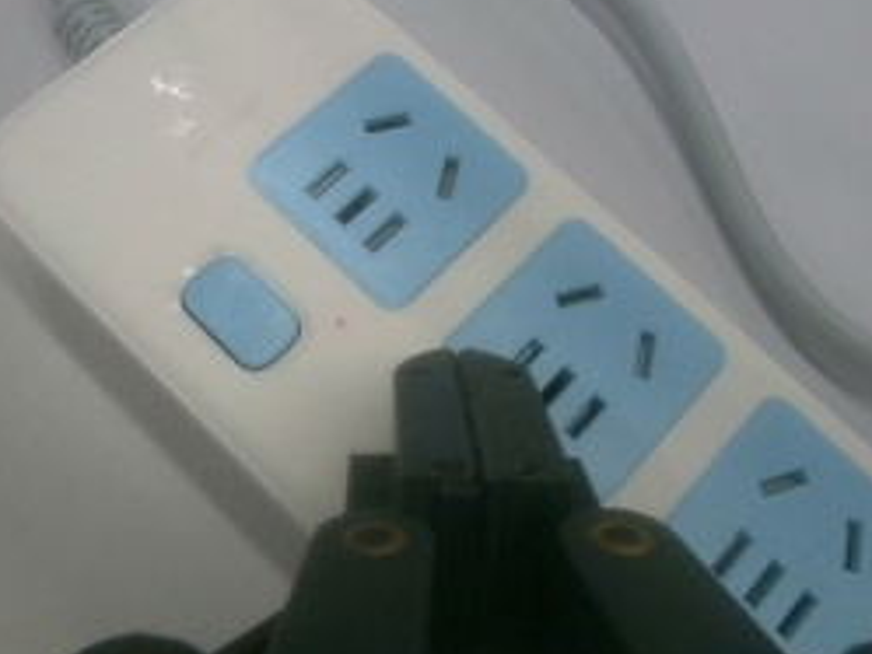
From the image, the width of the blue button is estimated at 11 mm.
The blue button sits 114 mm from the camera.
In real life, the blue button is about 18 mm long.
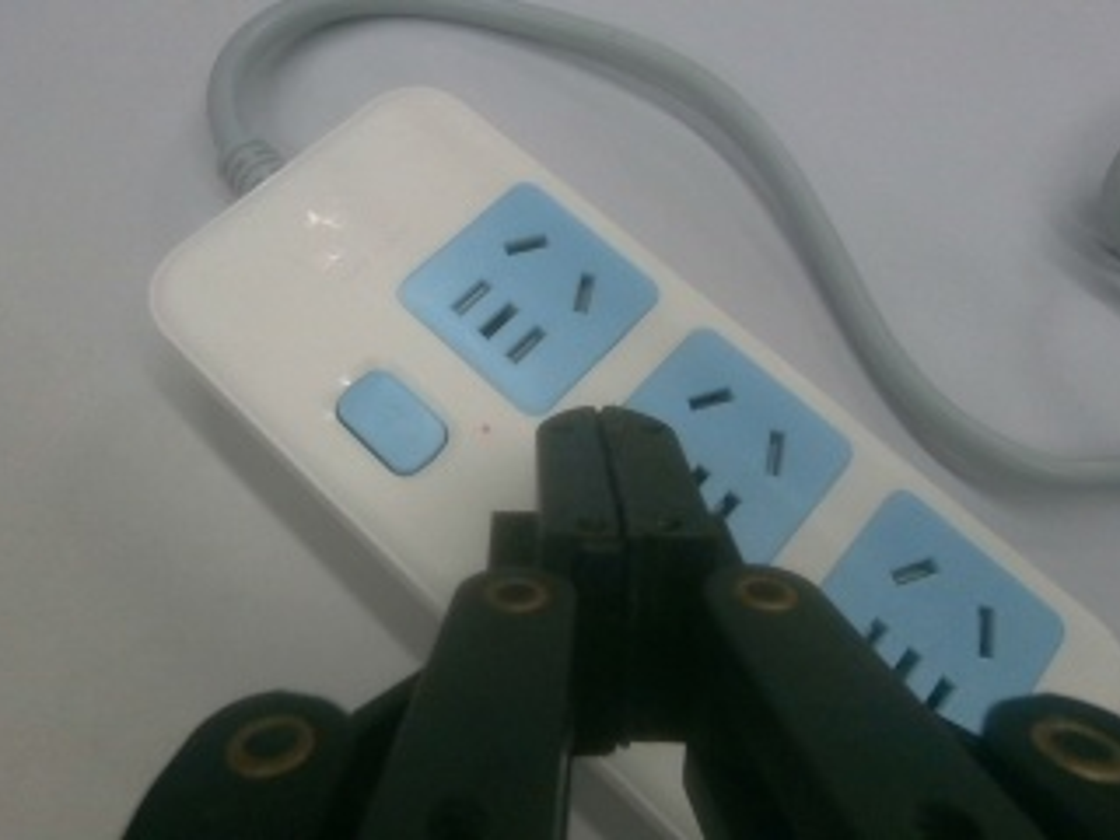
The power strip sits 129 mm from the camera.
